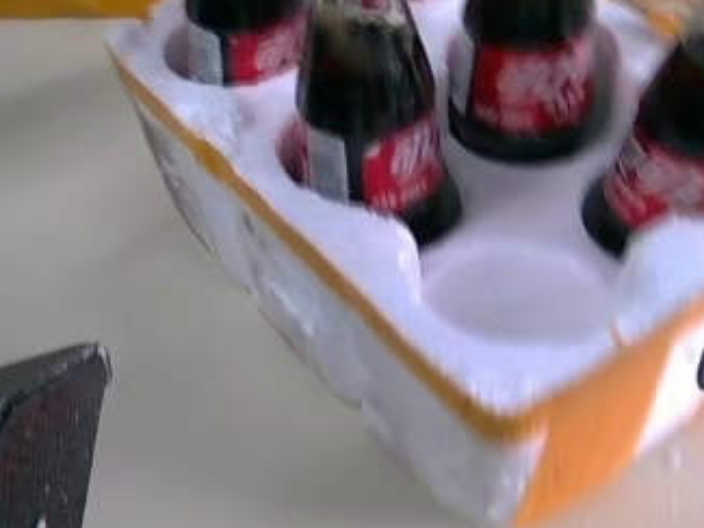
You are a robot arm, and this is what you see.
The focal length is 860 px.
Kindly provide the distance between the spot at pixel (189, 70) and the spot at pixel (642, 503). Measure in m. No need to be exact.
0.24 m.
Pick the farther one: the spot at pixel (642, 503) or the spot at pixel (503, 401).
The spot at pixel (642, 503).
Does the spot at pixel (89, 420) appear deeper in the image than the spot at pixel (492, 100)?
No.
How far away from the viewer does the spot at pixel (555, 228) sit, in m? No need to be exact.
0.31 m.
